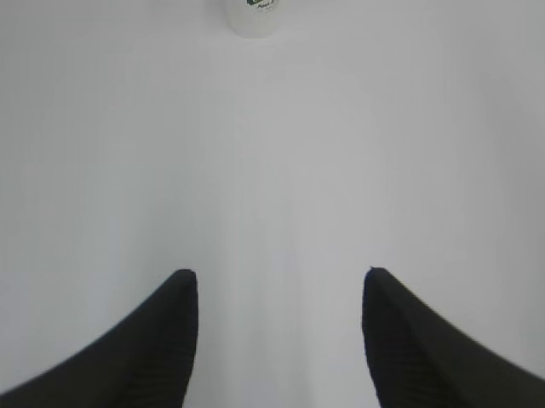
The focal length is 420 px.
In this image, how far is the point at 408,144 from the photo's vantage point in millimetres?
413

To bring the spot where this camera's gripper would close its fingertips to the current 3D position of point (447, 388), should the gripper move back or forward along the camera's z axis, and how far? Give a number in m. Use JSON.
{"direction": "back", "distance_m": 0.053}

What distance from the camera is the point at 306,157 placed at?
0.407 meters

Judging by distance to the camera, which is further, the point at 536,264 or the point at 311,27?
the point at 311,27

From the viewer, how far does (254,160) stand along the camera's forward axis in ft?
1.335

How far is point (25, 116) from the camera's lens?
1.440 ft

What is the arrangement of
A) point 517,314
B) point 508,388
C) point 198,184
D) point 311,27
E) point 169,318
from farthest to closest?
point 311,27
point 198,184
point 517,314
point 169,318
point 508,388

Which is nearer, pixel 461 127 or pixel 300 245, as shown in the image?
pixel 300 245

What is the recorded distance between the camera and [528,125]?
1.380 ft

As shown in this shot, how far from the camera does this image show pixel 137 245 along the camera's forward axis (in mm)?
365

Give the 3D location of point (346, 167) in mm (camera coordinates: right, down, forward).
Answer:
(71, -22, 401)

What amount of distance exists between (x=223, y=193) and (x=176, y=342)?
29.4 centimetres

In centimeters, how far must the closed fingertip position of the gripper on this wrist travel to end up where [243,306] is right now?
22.7

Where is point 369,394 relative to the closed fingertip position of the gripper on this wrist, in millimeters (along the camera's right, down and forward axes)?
(67, 116, 183)

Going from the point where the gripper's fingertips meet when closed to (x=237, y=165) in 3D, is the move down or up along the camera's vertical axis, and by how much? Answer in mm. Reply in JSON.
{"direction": "up", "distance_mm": 56}

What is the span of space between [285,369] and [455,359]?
262 millimetres

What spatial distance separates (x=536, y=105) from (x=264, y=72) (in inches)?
11.22

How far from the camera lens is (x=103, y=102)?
0.446 metres

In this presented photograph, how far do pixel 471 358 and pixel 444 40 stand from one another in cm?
48.4

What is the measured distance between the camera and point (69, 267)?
0.356 meters

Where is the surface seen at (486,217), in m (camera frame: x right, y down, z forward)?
(0.189, 0.024, 0.372)

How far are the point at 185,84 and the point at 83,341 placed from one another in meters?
0.271

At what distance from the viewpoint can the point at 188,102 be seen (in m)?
0.445

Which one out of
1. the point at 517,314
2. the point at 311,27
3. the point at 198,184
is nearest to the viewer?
the point at 517,314

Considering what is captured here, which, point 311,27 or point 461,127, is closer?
point 461,127

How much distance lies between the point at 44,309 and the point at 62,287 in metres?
0.020

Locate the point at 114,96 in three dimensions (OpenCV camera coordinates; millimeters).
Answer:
(-169, -100, 450)
